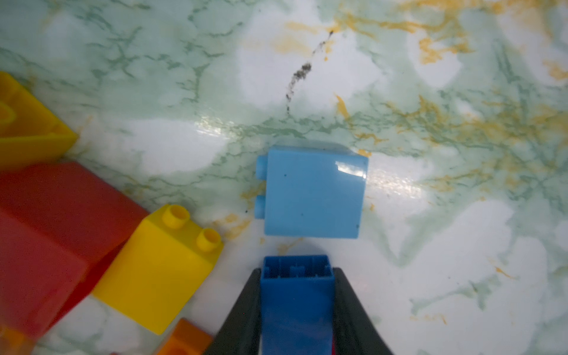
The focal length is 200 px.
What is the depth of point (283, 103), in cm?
8.5
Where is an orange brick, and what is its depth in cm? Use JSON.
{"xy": [188, 340], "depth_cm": 9.2}
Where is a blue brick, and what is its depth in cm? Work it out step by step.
Pixel: (312, 202)
Edges: (266, 190), (364, 194)
Apparent size = sqrt((364 - 266)^2 + (194 - 190)^2) = 98 px
True size: about 3.8 cm
Distance = focal length * true size / apparent size = 200 * 3.8 / 98 = 7.8 cm
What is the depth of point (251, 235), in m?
0.093
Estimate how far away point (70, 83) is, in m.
0.077
